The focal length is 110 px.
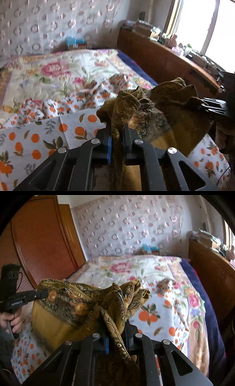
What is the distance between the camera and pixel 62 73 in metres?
0.754

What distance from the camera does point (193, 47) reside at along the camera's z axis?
1292mm

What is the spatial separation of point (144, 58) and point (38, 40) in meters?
1.667

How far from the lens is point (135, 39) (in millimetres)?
1598

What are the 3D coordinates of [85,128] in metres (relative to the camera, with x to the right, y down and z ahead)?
(-0.066, 0.068, 0.211)

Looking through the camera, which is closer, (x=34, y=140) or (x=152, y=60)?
(x=34, y=140)

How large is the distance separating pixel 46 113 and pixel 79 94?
240 mm

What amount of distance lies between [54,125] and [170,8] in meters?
2.113

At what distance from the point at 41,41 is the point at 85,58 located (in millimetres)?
971

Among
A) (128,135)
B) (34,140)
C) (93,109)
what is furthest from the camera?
(93,109)

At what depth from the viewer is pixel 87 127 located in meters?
0.215

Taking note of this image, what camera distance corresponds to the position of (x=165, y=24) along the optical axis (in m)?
1.452

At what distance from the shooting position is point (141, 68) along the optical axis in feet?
5.429

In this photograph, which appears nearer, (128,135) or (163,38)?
(128,135)

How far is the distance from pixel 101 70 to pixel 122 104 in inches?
32.95

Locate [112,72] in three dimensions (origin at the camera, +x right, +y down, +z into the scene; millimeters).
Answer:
(-43, -196, 908)

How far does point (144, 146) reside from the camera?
0.231 ft

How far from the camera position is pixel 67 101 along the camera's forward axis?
0.564 metres

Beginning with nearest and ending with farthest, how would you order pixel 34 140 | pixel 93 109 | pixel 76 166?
pixel 76 166 → pixel 34 140 → pixel 93 109

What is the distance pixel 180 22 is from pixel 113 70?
5.043ft

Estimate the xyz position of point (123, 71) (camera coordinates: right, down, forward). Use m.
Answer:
(0.052, -0.216, 0.964)

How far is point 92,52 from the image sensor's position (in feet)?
3.762

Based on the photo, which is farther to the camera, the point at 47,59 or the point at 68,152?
the point at 47,59
